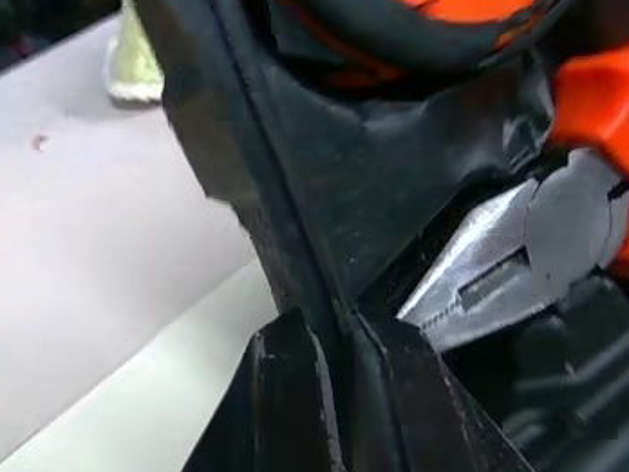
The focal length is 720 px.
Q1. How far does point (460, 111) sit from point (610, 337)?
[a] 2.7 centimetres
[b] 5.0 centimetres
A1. [b] 5.0 centimetres

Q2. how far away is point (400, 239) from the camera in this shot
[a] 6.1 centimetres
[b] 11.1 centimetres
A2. [b] 11.1 centimetres

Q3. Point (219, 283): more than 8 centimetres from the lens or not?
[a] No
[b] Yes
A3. [b] Yes

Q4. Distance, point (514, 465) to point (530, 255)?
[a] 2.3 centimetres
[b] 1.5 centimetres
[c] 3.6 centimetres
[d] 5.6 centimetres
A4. [d] 5.6 centimetres

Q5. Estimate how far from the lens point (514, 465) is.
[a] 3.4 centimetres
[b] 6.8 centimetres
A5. [b] 6.8 centimetres

